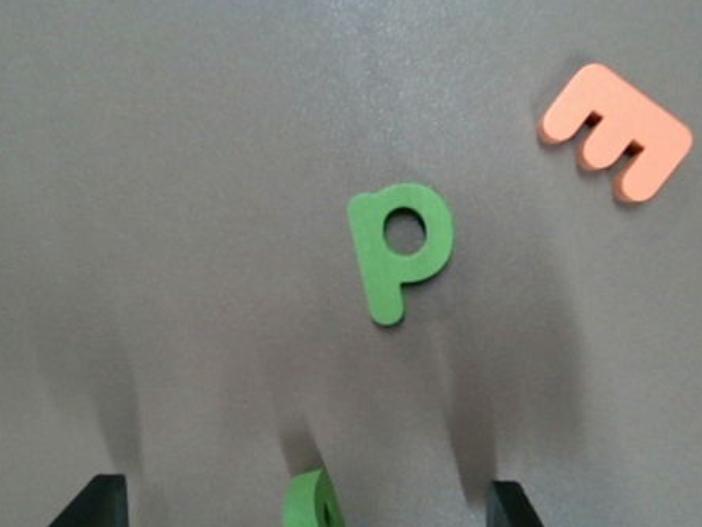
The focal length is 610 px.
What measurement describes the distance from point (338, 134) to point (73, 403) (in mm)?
101

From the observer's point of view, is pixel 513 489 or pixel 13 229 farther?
pixel 13 229

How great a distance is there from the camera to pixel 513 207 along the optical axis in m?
0.15

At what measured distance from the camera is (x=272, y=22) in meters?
0.16

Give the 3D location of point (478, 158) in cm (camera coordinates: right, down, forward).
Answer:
(3.2, -2.6, 15.3)

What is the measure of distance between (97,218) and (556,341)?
4.85 inches

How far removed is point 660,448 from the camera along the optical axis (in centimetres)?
15.2

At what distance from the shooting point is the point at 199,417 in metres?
0.16

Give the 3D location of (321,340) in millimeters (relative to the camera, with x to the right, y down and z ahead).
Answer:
(-8, 20, 158)

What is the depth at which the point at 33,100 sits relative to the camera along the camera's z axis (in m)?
0.16

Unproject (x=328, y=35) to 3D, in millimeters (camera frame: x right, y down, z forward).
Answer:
(-6, -57, 154)

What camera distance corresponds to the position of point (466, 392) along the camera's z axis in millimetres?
156

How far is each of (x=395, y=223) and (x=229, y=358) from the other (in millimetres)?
56

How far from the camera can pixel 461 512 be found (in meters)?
0.16

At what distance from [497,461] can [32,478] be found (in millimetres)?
127

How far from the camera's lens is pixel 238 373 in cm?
16.0

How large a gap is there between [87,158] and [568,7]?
5.03 inches

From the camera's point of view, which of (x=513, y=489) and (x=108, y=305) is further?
(x=108, y=305)

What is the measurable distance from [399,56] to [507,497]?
4.27 inches

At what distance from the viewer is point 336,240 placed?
0.16 metres
